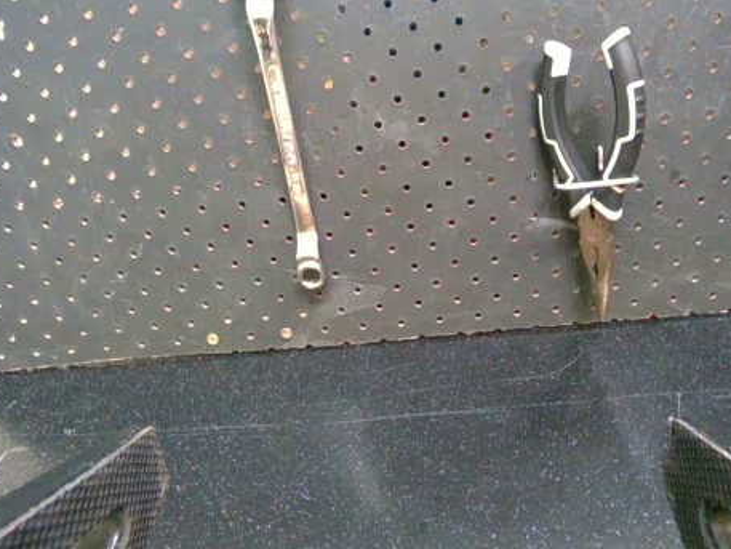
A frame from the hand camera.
Question: Which way, and how far, should the hand shift sideways to be centered on the silver wrench?
Answer: left: 89 mm

Question: If we only count the gripper's forward direction, how far is the silver wrench from the fingertips?
Answer: 223 mm

Question: depth of the pegboard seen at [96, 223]
Answer: 333 mm

